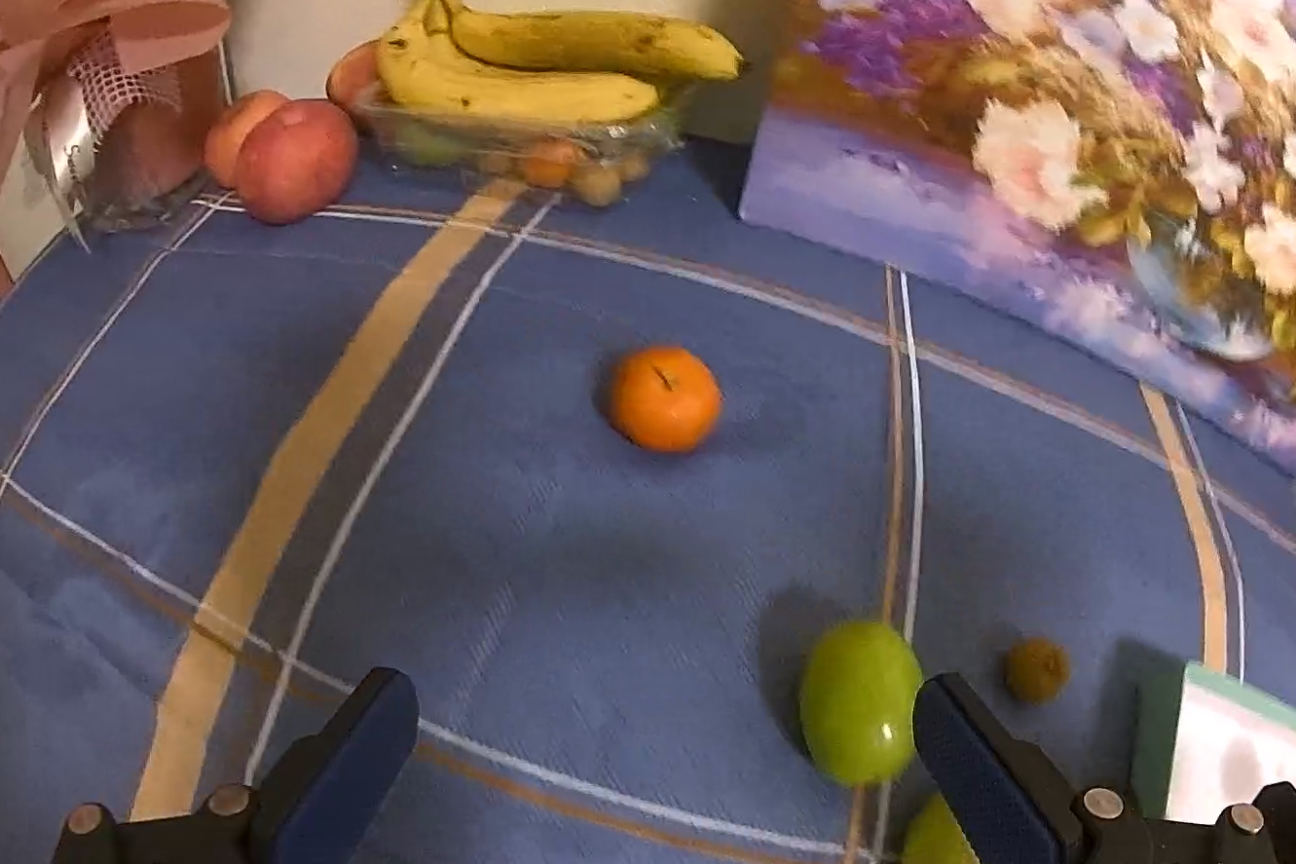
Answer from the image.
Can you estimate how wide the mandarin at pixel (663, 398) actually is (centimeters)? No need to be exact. 4 centimeters
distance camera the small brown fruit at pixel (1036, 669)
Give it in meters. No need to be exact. 0.18 meters
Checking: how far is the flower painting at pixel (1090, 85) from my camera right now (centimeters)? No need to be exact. 19 centimeters
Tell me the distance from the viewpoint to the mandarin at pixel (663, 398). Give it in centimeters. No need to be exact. 20 centimeters
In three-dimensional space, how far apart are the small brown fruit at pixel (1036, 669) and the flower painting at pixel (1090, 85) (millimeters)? 293 millimeters
